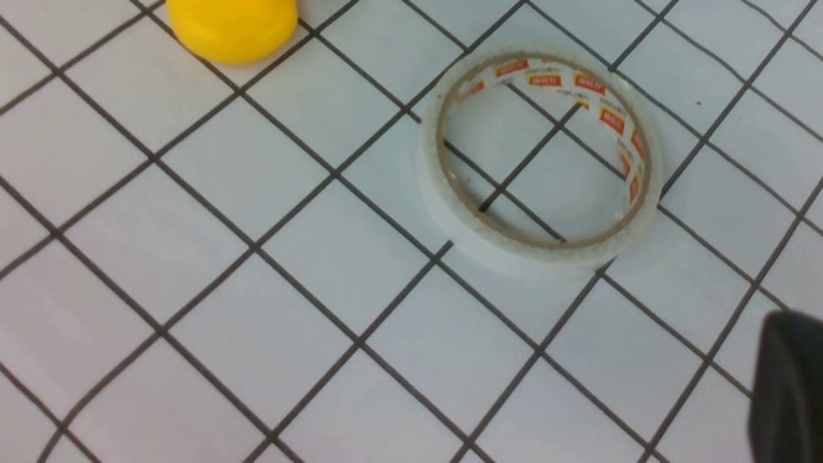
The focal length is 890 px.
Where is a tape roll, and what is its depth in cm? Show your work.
Position in the image: (577, 80)
Endpoints: (418, 148), (663, 179)
Size in pixels = sqrt((663 - 418)^2 + (179 - 148)^2) = 247 px
Real size ≈ 9.4 cm
Depth = focal length * real size / size in pixels = 890 * 9.4 / 247 = 33.9 cm
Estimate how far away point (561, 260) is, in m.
0.309
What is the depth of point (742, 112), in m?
0.383
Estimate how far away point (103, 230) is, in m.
0.296
